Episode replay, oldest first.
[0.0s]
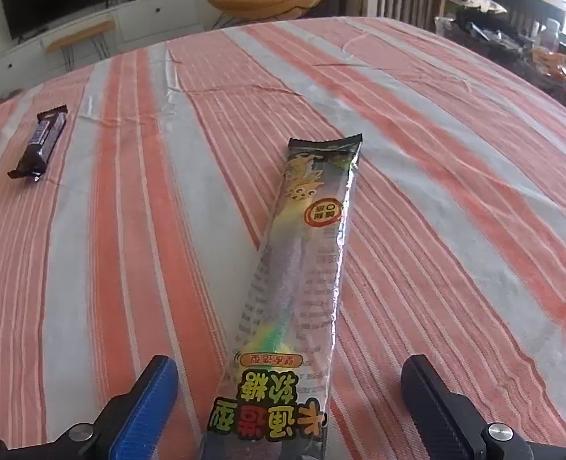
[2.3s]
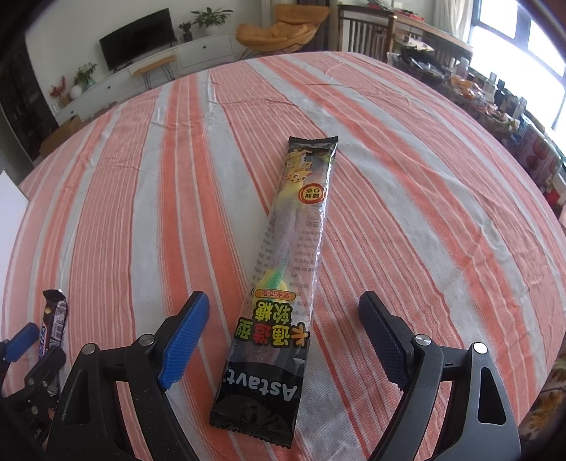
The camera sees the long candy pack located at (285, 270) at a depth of 0.116 meters.
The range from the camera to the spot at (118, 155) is 0.219 meters.
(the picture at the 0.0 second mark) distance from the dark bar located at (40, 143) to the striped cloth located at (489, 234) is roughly 0.312 meters
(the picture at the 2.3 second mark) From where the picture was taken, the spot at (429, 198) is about 0.155 meters away.
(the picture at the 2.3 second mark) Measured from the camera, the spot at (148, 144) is 0.219 meters away.
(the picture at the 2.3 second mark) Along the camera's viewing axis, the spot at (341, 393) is 0.090 meters out.
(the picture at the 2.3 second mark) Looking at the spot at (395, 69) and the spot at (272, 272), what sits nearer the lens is the spot at (272, 272).
